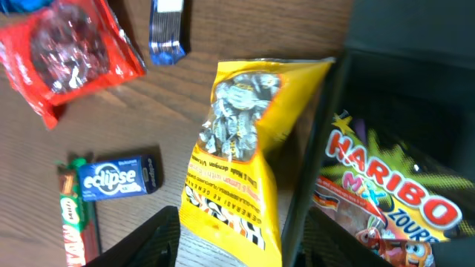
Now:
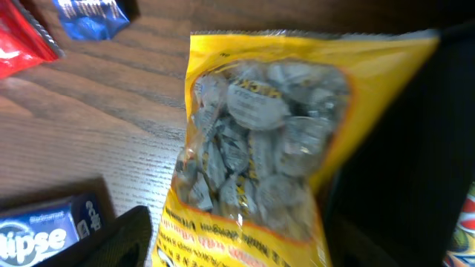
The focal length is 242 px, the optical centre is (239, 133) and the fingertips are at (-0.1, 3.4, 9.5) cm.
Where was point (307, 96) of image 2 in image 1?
[267, 90]
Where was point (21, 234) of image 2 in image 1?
[113, 172]
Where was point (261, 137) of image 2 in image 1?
[244, 113]
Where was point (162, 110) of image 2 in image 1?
[198, 106]
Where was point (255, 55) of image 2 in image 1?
[248, 71]
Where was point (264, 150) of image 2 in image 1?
[245, 120]
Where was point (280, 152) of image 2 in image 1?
[252, 121]
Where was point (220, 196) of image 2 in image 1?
[222, 148]
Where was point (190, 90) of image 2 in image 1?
[213, 91]
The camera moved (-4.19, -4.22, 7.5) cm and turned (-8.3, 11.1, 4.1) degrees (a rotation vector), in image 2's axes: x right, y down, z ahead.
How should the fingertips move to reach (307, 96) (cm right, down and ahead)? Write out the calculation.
Match in image 1: (267, 90)
Lens distortion: small
Without the rotation = (267, 90) rotated by (8.3, -11.1, -4.1) degrees = (216, 52)
Disparity in x = 216 − 307 = -91 px
Pixels from centre = 216 − 239 = -23 px
Depth = (focal length × move right − pixels from centre × move ahead) / disparity = (242 × (-4.19) − (-23) × 7.5) / (-91) = (-1013.98 − (-172.5)) / (-91) = -841.48 / (-91) = 9.2 cm
Right of the camera = (x − centre x) × depth / focal length = (307 − 239) × 9.2 / 242 = 2.6 cm
Down from the camera = (y − centre y) × depth / focal length = (96 − 133) × 9.2 / 242 = -1.4 cm
Offset = (right, down, depth) − fingertips = (2.6, -1.4, 9.2) − (-0.1, 3.4, 9.5) = (2.7, -4.8, -0.3) cm
Is that point where the fingertips would close? no
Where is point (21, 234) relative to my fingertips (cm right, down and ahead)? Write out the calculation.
Match in image 1: (113, 172)
Lens distortion: small
Without the rotation = (113, 172) rotated by (8.3, -11.1, -4.1) degrees = (51, 151)
Disparity in y = 151 − 234 = -83 px
Pixels from centre = 151 − 133 = 18 px
Depth = (focal length × move down − pixels from centre × move ahead) / disparity = (242 × (-4.22) − 18 × 7.5) / (-83) = (-1021.24 − 135) / (-83) = -1156.24 / (-83) = 13.9 cm
Right of the camera ≈ -12.7 cm
Down from the camera ≈ 5.9 cm
Offset = (right, down, depth) − fingertips = (-12.7, 5.9, 13.9) − (-0.1, 3.4, 9.5) = (-12.6, 2.5, 4.4) cm
Is that point where the fingertips would close? no
